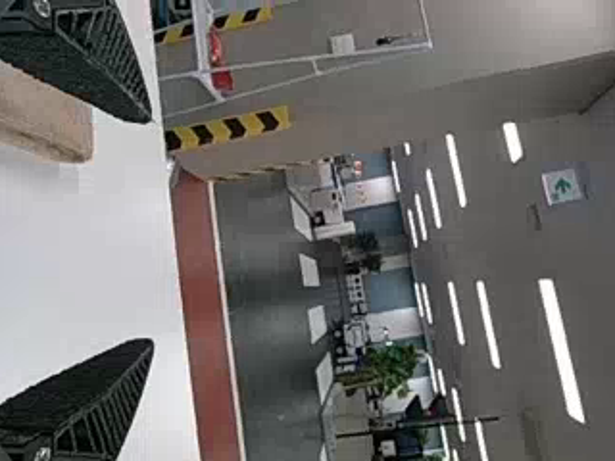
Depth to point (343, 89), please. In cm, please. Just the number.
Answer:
223.7
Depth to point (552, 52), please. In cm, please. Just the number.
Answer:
207.0
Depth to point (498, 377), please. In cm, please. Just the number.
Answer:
609.7
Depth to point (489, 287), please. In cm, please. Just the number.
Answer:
587.0
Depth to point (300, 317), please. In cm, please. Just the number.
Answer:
609.7
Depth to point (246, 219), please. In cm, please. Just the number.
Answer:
433.4
